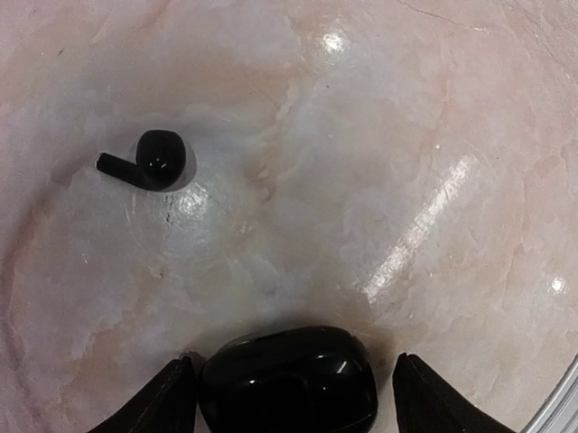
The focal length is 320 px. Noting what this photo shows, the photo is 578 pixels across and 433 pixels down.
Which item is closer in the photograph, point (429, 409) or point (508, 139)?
point (429, 409)

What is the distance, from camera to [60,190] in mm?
92

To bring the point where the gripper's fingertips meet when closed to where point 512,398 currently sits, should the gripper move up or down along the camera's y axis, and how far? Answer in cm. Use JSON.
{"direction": "down", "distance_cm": 3.4}

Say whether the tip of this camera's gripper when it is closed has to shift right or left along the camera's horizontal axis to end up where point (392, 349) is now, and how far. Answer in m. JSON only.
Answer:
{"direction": "right", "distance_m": 0.035}

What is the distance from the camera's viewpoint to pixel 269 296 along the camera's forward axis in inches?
3.84

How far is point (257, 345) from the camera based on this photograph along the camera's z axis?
8.9 centimetres

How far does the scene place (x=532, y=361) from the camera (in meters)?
0.107

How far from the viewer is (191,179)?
95mm

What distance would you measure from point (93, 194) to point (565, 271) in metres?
0.197

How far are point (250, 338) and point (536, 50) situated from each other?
176 mm

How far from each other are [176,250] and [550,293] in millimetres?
155

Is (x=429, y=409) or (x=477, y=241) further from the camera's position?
(x=477, y=241)

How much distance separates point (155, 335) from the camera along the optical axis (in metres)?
0.095

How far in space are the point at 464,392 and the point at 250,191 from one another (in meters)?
0.117

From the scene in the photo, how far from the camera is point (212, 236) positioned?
0.096 m

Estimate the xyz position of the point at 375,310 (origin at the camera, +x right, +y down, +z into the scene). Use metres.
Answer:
(0.028, 0.031, 0.100)

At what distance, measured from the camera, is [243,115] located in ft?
0.316

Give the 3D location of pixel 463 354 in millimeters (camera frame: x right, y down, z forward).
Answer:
(68, 54, 104)

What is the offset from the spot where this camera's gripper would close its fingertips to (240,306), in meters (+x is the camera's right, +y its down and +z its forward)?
(-0.017, -0.023, 0.003)

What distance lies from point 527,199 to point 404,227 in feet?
0.198

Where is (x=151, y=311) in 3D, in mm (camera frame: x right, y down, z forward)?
(-45, 31, 95)

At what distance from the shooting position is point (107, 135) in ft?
0.305

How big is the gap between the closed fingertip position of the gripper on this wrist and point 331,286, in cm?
3.2

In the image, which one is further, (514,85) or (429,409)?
(514,85)

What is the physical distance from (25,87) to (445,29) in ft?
0.557
